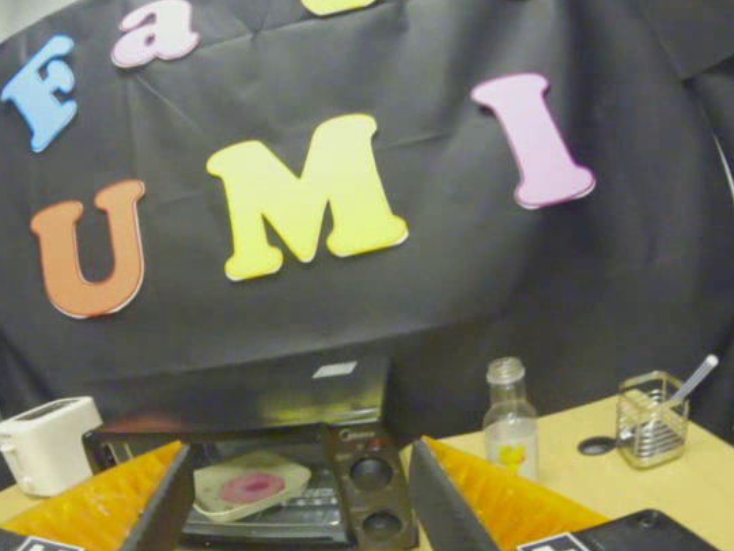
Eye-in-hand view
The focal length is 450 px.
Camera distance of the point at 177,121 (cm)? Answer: 82.4 centimetres
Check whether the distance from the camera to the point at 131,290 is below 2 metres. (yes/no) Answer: yes
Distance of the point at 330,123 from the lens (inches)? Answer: 31.7 inches
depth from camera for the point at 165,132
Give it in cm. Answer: 82.5 centimetres
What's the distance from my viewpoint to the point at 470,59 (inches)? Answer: 30.9 inches
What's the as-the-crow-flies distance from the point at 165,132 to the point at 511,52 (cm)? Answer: 76.2 centimetres
